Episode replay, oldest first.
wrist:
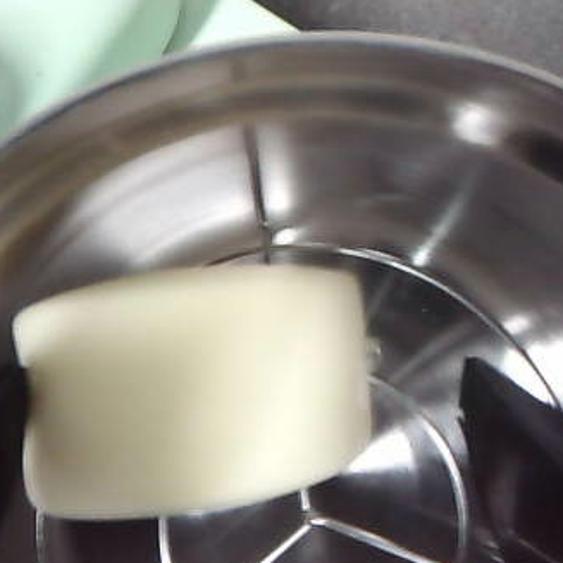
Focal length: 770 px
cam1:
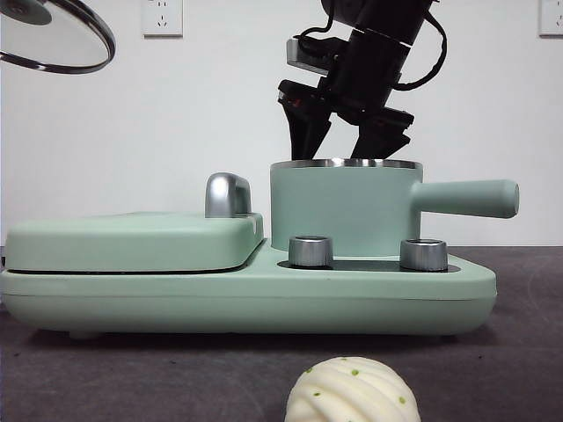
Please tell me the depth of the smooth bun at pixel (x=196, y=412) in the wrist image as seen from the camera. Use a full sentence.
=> The smooth bun at pixel (x=196, y=412) in the wrist image has a depth from the camera of 11.6 centimeters.
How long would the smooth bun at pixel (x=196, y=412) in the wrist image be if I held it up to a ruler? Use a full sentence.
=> From one end to the other, the smooth bun at pixel (x=196, y=412) in the wrist image is roughly 5.5 centimeters.
